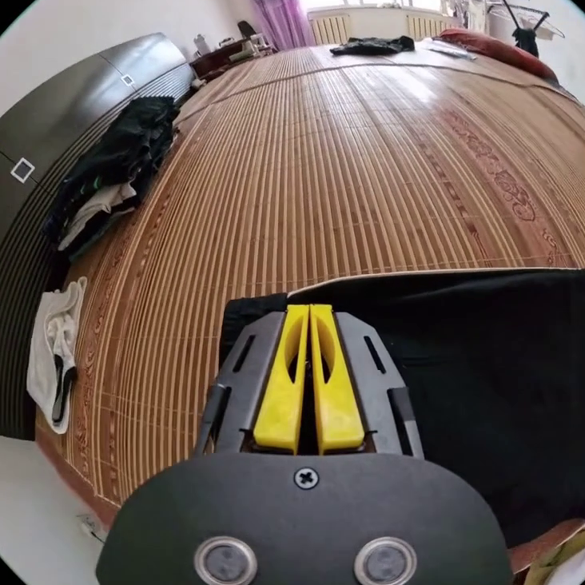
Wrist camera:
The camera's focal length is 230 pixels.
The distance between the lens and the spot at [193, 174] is 0.572 metres.
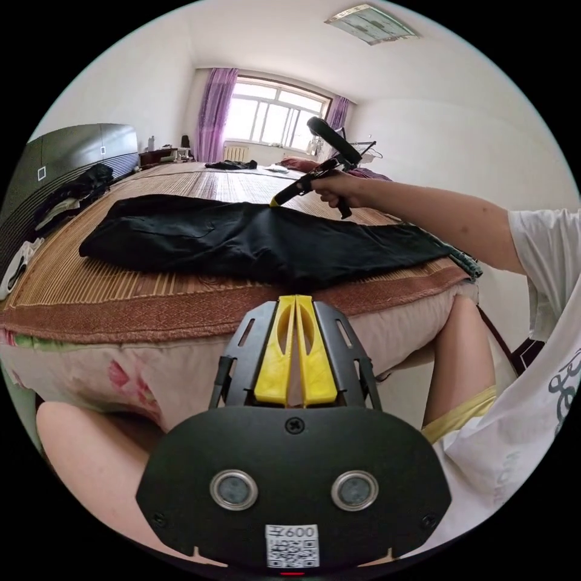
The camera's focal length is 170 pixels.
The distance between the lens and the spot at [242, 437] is 0.042 metres.
